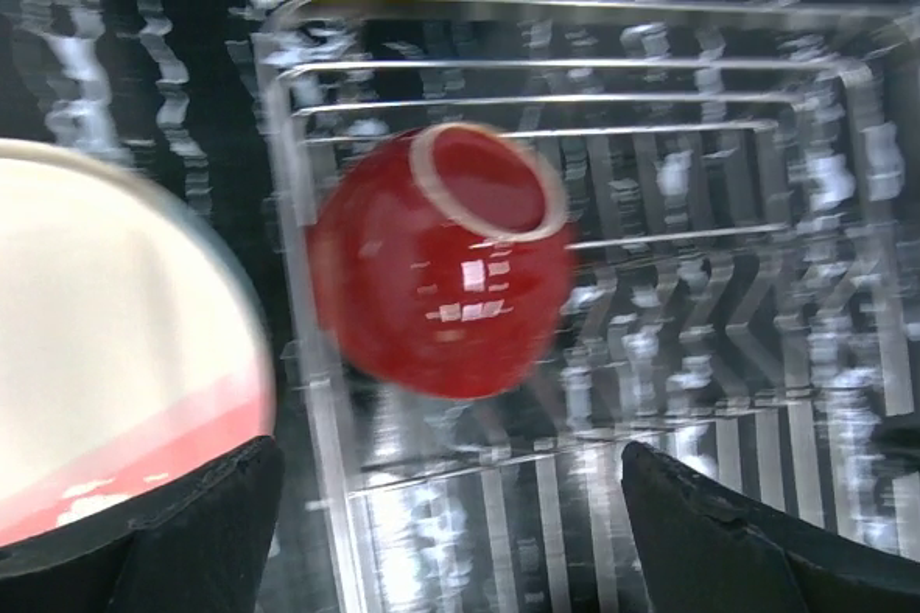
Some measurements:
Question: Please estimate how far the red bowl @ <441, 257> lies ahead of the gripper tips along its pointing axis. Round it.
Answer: Moving straight along its axis, the tool tip reaches the level of the red bowl @ <441, 257> after 0.08m.

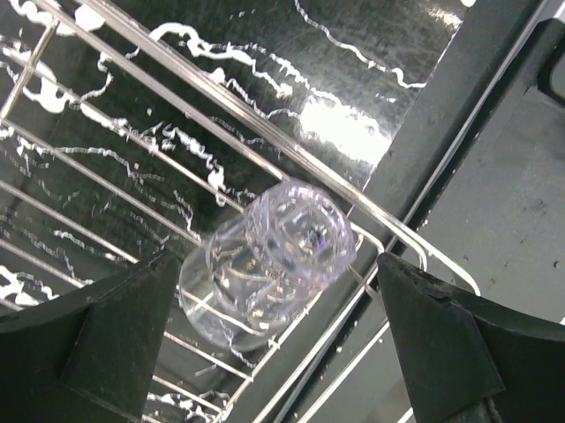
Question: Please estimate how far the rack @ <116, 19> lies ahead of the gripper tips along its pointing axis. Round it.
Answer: Moving straight along its axis, the tool tip reaches the level of the rack @ <116, 19> after 0.11m.

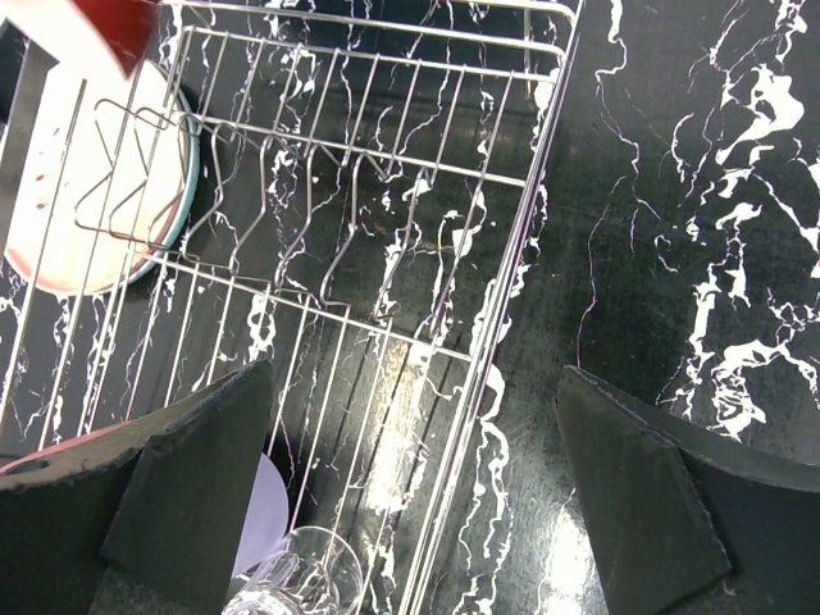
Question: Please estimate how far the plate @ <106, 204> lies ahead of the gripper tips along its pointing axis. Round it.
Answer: Moving straight along its axis, the tool tip reaches the level of the plate @ <106, 204> after 0.25m.

